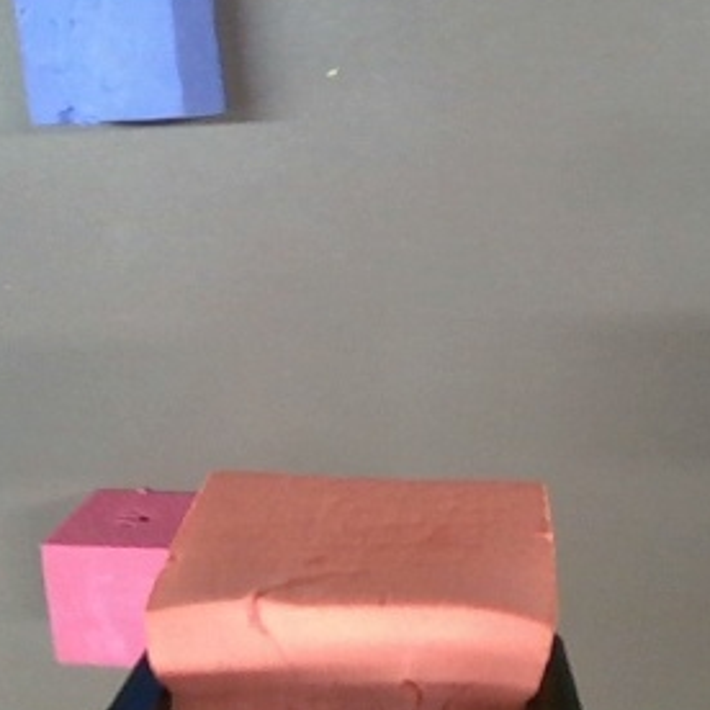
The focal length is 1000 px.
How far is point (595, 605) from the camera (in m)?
0.48
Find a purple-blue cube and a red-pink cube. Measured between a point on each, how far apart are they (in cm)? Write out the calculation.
Purple-blue cube: pixel (117, 34), depth ≈ 37.4 cm
Red-pink cube: pixel (106, 551), depth ≈ 43.1 cm
Offset across the image ≈ 20.8 cm
Depth offset = 43.1 - 37.4 = 5.7 cm
Total distance = √(offset across the image² + depth offset²) = √(20.8² + 5.7²) = 21.6 cm
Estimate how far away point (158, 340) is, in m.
0.47
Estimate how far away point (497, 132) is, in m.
0.43
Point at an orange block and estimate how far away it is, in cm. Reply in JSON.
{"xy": [351, 634], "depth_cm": 14.1}
